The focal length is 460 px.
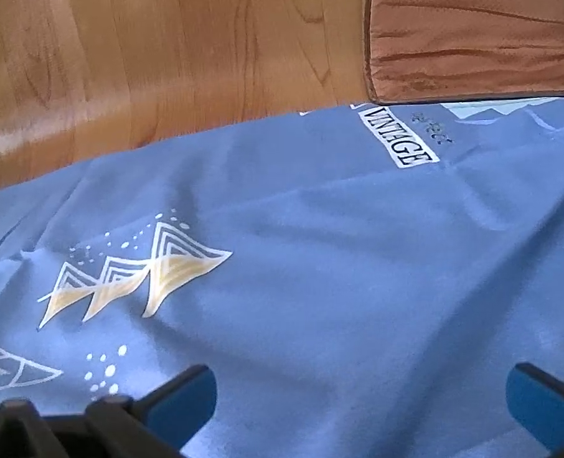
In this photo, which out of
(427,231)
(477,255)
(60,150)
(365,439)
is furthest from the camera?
(60,150)

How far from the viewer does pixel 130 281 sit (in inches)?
11.31

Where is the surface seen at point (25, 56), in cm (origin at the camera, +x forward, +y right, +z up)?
(53.1, -35.8, 23.4)

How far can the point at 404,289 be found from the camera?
23.1 cm

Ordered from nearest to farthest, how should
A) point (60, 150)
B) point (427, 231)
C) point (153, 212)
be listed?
point (427, 231), point (153, 212), point (60, 150)

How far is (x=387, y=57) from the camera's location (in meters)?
0.545

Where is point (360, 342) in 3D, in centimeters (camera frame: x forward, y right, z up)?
(20.7, 3.6, -5.2)

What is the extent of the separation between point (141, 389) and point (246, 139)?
1.039ft

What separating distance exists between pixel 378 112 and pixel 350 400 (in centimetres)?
37.0

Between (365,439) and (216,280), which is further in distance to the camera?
(216,280)

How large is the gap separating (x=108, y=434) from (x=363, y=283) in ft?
0.594

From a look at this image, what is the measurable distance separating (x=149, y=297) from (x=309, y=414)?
130mm

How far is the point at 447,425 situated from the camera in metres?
0.161

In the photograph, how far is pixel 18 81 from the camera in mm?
547

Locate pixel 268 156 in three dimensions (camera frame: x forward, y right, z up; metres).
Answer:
(0.420, -0.013, 0.066)

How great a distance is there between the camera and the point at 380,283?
0.785ft

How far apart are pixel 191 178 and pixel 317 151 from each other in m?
0.114

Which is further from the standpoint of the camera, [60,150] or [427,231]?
[60,150]

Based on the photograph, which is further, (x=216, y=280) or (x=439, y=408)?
(x=216, y=280)

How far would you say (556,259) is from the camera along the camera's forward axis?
0.224 metres

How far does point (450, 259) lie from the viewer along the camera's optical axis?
9.56 inches

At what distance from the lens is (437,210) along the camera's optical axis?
0.286 meters

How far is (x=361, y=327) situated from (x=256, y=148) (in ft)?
0.869
